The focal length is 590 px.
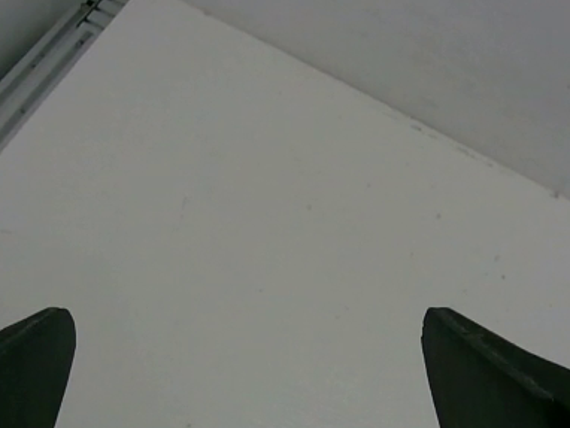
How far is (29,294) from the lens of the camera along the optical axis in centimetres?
47.5

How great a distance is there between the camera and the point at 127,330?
1.603ft

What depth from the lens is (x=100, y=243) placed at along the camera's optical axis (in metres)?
0.527

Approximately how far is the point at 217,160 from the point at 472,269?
1.058 ft

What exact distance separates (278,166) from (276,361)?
0.778ft

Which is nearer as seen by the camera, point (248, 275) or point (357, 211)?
point (248, 275)

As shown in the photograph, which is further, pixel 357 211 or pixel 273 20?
pixel 273 20

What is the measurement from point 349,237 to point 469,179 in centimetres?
23.3

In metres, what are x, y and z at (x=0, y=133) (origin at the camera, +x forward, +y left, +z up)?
(0.574, 0.282, 0.080)

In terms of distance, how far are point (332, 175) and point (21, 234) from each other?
34.8cm

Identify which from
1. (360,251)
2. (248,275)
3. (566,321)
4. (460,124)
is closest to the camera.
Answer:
(248,275)

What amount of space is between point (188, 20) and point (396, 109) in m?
0.307

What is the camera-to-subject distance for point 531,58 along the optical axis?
74.3 centimetres

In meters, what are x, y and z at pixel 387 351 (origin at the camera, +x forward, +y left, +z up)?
(0.576, -0.101, -0.137)

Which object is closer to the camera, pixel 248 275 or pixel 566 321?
pixel 248 275

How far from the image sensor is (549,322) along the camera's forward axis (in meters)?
0.685

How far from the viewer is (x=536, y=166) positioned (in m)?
0.850

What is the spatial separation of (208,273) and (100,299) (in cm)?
10.4

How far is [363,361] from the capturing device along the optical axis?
1.831ft

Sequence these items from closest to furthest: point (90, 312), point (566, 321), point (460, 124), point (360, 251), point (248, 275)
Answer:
1. point (90, 312)
2. point (248, 275)
3. point (360, 251)
4. point (566, 321)
5. point (460, 124)

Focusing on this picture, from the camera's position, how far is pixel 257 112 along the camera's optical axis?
2.320 ft

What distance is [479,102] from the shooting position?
0.802 meters

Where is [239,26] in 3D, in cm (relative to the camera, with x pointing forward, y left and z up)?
(80.7, 6.2, 25.4)
